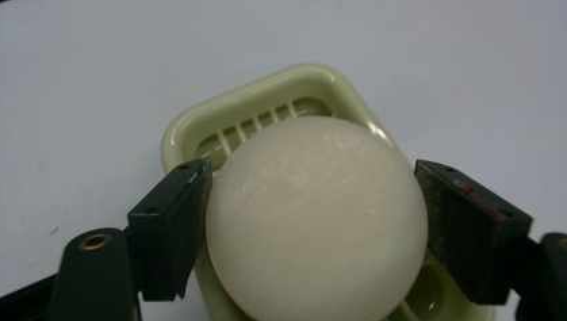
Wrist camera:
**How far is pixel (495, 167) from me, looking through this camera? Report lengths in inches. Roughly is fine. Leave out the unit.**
5

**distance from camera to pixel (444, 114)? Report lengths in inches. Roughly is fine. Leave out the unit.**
6

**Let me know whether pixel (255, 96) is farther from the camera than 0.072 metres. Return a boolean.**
True

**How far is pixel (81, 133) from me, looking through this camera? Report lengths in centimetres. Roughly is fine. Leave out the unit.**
16

